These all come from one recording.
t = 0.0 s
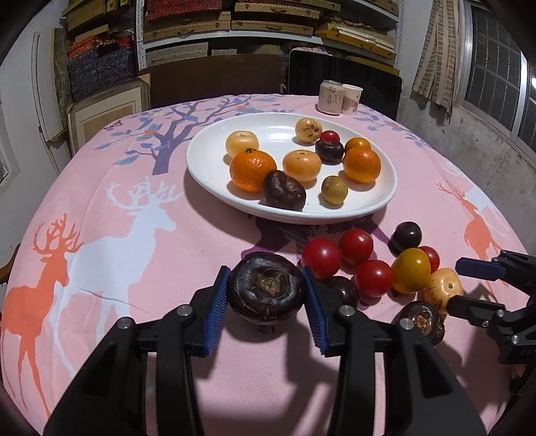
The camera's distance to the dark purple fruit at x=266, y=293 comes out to 4.0 inches.
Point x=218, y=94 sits 42.6 inches from the camera.
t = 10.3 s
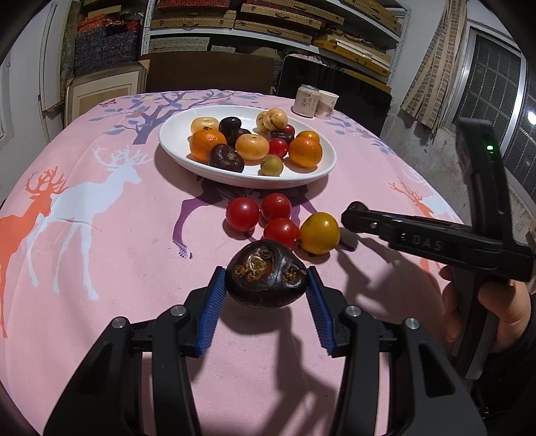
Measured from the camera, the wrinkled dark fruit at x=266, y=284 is 4.2 inches away.
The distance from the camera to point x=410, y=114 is 44.8 inches.
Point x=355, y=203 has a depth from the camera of 7.7 inches.
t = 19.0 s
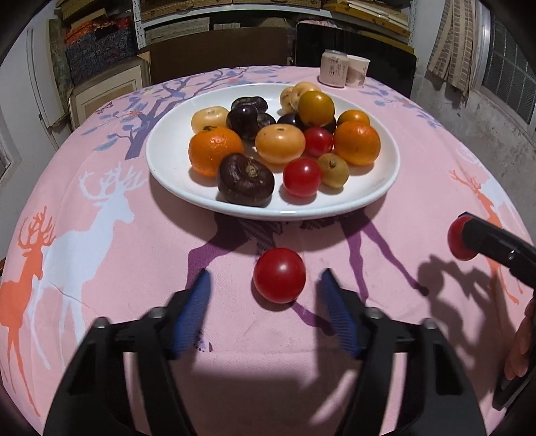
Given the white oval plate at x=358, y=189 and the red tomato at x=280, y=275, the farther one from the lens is the white oval plate.
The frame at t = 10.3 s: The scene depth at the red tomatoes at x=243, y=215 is 6.8 inches.
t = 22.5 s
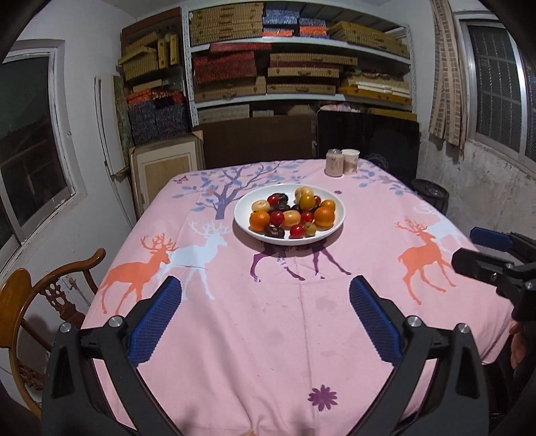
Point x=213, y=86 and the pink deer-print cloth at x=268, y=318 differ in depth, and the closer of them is the pink deer-print cloth at x=268, y=318.
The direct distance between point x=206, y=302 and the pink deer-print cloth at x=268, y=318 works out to 3.9 inches.
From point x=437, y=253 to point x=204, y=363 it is 19.3 inches.
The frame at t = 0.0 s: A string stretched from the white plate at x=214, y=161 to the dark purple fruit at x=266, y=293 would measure 7.5 inches.
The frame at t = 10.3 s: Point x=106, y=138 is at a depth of 10.1 inches.
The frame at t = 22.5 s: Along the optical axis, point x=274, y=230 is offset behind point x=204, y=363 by 7.6 inches.
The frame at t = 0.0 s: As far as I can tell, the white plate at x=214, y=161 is 9.6 inches from the camera.
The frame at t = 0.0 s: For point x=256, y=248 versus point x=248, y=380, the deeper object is point x=256, y=248.
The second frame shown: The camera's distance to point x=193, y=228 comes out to 7.0 inches.
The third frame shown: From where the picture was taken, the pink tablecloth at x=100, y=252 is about 5.1 inches away.
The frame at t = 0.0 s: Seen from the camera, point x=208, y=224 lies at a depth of 7.2 inches.
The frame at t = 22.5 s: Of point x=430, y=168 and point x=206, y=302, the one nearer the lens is point x=206, y=302.
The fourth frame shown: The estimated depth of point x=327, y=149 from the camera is 56.3 inches.
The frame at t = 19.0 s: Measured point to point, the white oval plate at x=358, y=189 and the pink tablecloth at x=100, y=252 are 8.8 inches apart.
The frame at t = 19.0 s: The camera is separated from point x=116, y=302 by 4.2 inches.
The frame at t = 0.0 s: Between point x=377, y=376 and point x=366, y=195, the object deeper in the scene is point x=366, y=195.
